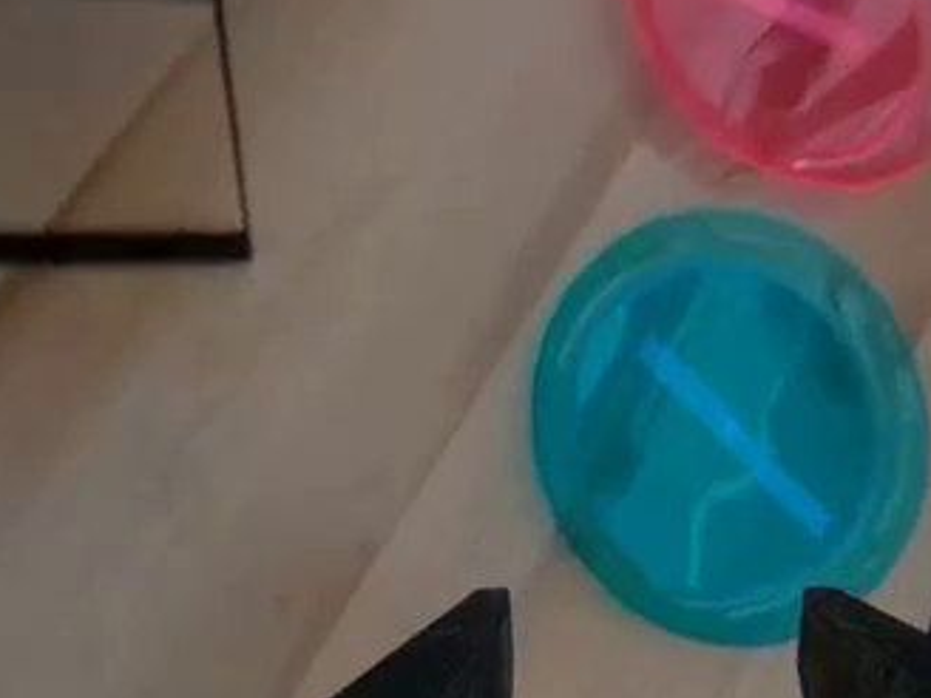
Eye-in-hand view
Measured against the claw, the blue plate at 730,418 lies right.
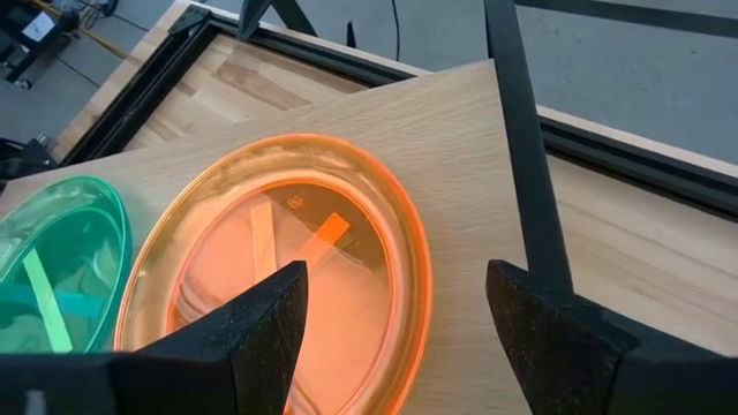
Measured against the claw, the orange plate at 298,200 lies left.
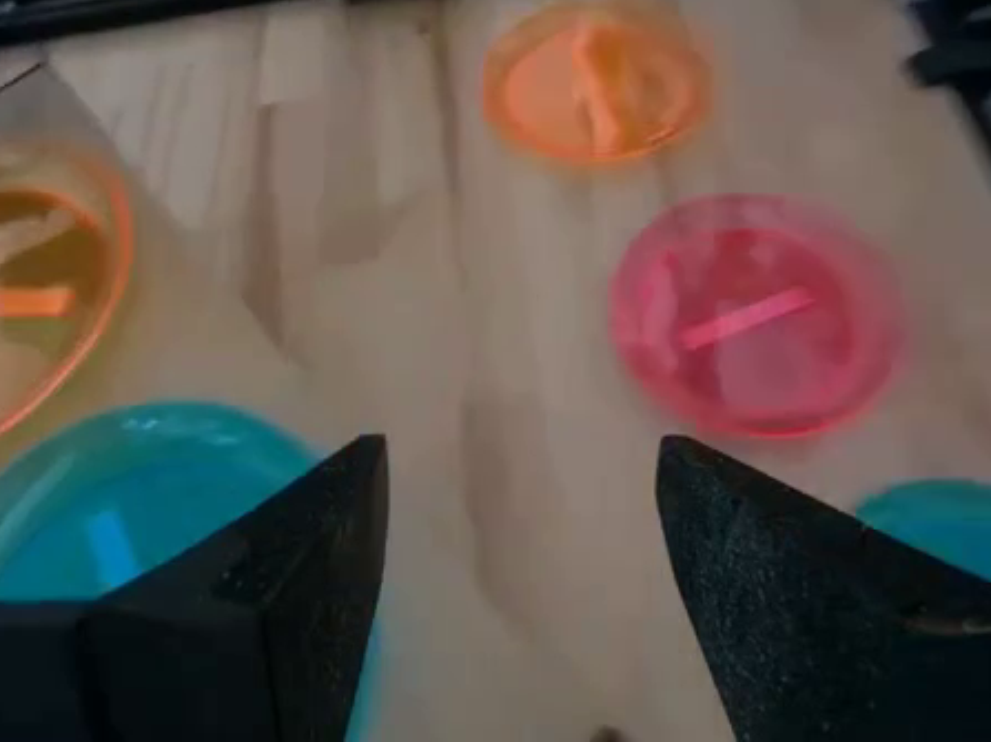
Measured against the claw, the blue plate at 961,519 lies right.
